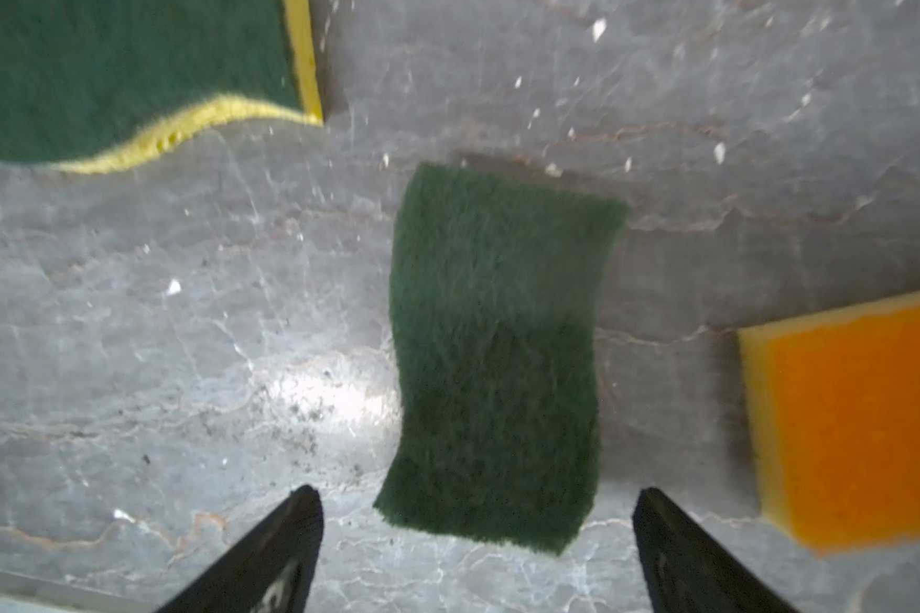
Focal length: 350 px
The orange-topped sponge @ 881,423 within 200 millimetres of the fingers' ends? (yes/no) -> Yes
